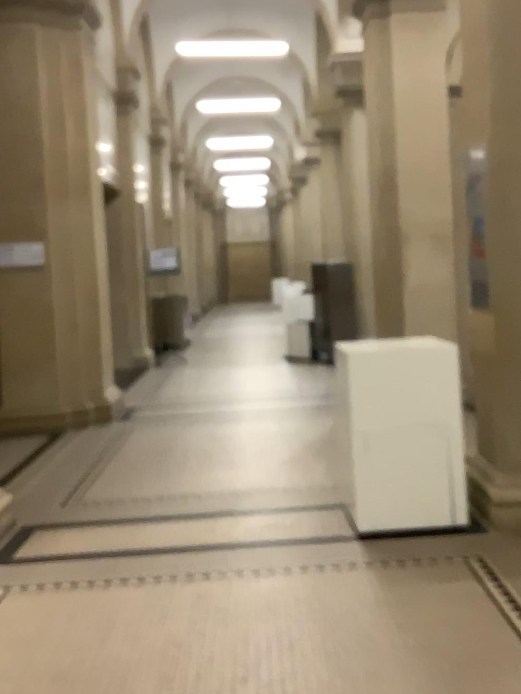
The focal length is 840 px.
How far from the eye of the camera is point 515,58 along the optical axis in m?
4.35

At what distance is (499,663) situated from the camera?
3.08m

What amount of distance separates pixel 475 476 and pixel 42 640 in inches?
96.9

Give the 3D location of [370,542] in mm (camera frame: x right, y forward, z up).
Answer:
(573, 4441, -1014)

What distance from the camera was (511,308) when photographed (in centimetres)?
447

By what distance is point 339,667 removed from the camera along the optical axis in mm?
3139

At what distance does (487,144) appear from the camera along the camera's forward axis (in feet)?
14.6

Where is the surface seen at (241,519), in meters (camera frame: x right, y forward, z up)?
(-0.11, 4.91, -0.98)

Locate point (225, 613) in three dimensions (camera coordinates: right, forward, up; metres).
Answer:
(-0.14, 3.68, -1.13)

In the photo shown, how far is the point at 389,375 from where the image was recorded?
449cm

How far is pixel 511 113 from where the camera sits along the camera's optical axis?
4.37 meters

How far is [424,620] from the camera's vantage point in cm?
348

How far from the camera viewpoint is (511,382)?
4.56 m
